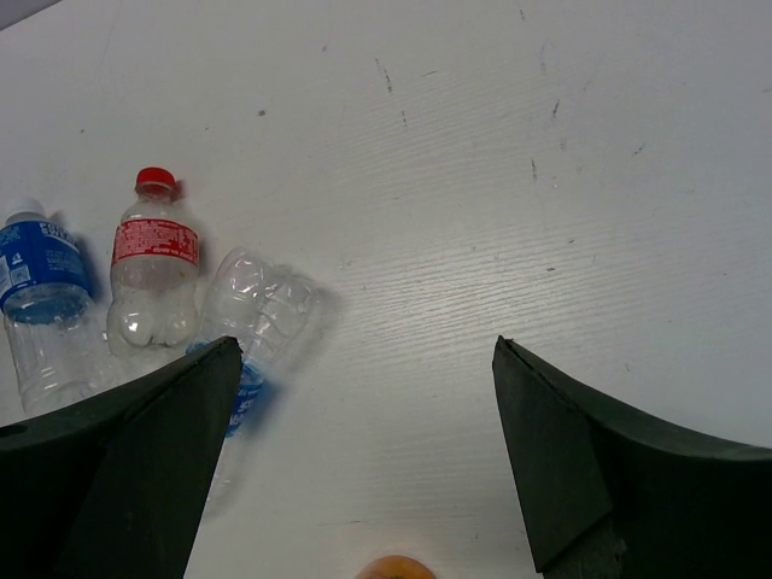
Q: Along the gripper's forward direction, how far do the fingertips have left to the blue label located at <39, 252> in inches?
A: 7.4 in
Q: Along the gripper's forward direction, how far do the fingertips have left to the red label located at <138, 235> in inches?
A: 6.7 in
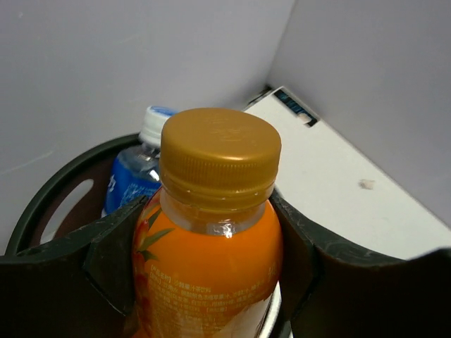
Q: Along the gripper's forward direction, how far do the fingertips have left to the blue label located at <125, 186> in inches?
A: 1.3 in
